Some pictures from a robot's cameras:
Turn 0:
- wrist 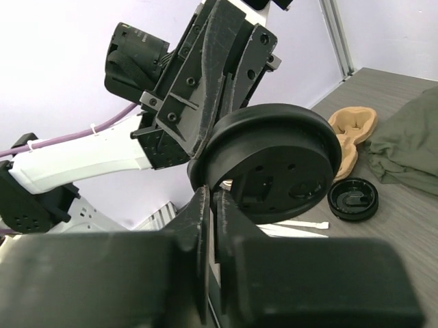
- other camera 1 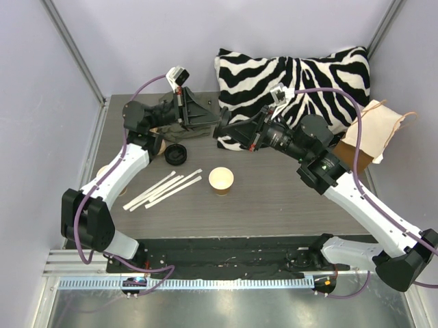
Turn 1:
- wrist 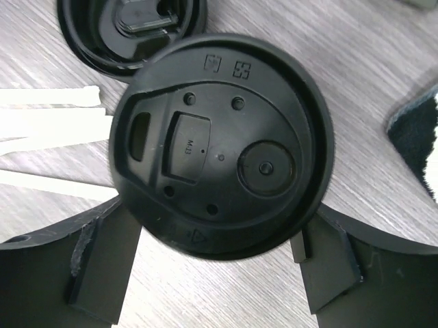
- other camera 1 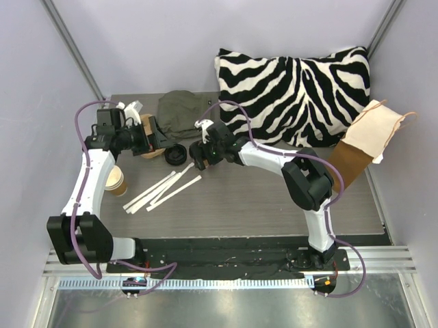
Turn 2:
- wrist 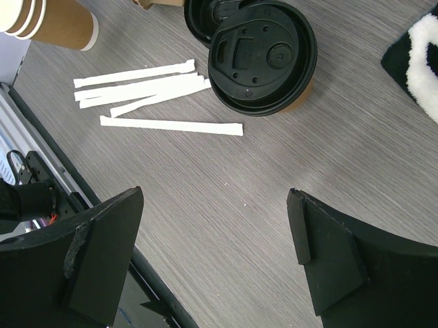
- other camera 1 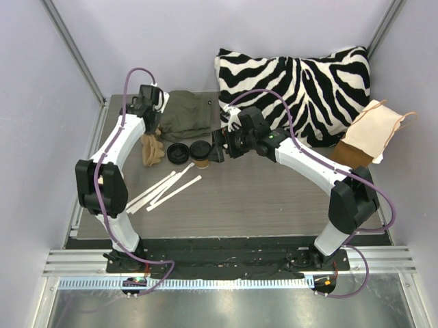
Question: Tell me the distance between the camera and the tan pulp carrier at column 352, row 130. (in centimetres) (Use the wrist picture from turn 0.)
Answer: 64.6 centimetres

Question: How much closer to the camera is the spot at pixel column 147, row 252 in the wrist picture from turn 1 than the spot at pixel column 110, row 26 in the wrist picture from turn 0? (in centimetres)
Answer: 38.6 centimetres

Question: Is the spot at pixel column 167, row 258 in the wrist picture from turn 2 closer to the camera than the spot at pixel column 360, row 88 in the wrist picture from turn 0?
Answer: Yes

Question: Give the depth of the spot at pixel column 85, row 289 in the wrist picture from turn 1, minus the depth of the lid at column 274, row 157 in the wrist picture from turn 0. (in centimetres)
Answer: -4.2 centimetres

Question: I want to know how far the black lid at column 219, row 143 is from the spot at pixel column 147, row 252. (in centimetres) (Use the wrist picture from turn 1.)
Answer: 16.0 centimetres

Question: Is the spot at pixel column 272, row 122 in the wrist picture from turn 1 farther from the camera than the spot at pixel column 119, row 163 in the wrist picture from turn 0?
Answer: No

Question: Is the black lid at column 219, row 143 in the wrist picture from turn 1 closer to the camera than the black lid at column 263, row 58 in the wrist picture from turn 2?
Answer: Yes

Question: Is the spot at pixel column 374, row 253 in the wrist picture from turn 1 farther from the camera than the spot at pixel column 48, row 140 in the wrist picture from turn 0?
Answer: No

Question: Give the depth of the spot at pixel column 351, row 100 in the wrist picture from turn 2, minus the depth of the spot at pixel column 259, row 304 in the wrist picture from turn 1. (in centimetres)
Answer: 6.3 centimetres

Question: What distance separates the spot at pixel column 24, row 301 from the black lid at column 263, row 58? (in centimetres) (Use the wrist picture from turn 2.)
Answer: 19.3 centimetres

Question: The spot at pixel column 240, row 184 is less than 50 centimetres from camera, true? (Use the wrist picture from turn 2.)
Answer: Yes

